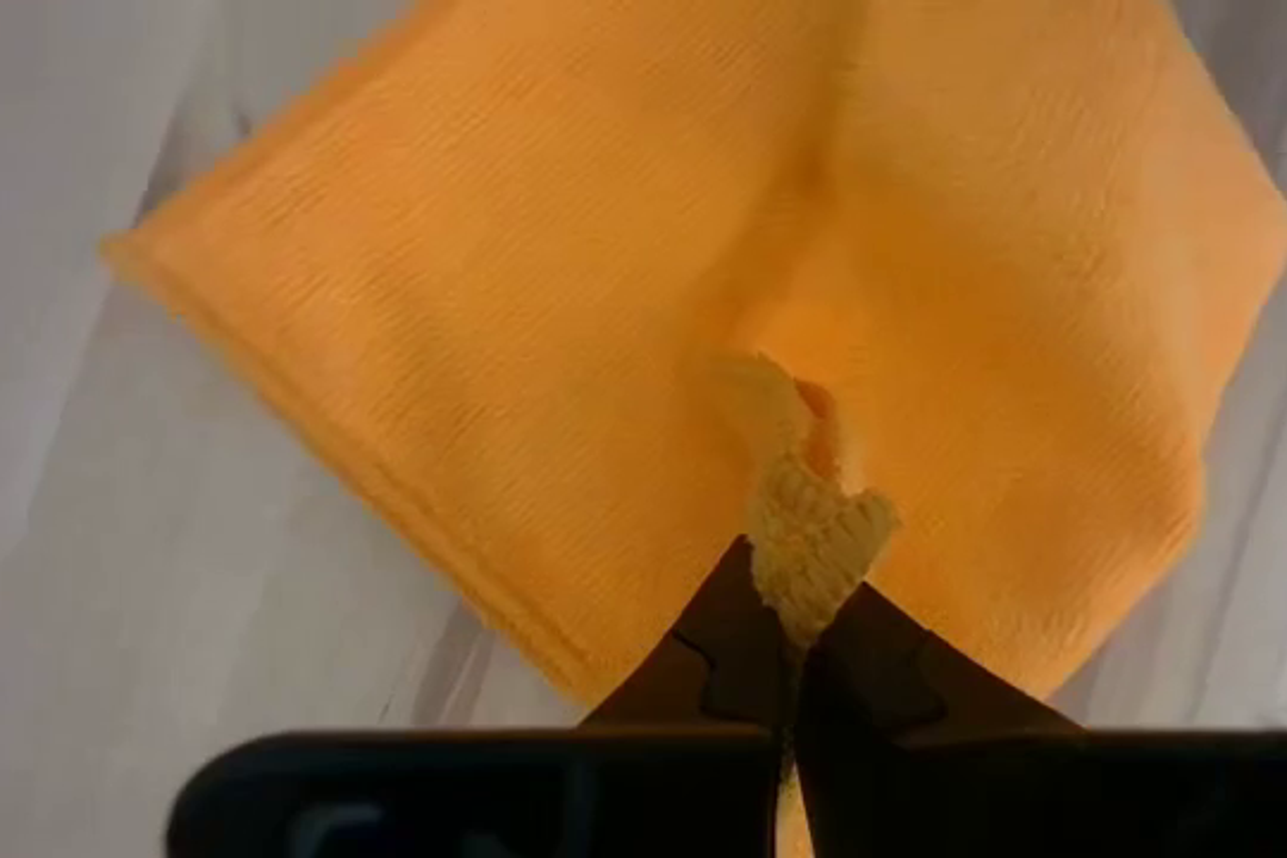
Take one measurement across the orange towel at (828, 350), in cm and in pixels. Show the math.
True size: about 20.6 cm
Endpoints: (222, 350), (1240, 350)
Size in pixels = 1240 - 222 = 1018 px
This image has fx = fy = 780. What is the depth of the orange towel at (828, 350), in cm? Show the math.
Depth = focal length * true size / size in pixels = 780 * 20.6 / 1018 = 15.8 cm
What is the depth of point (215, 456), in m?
0.156
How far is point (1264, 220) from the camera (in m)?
0.167
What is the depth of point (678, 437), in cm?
16.0
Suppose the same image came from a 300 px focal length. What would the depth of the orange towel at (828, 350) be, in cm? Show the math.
Depth = focal length * true size / size in pixels = 300 * 20.6 / 1018 = 6.1 cm
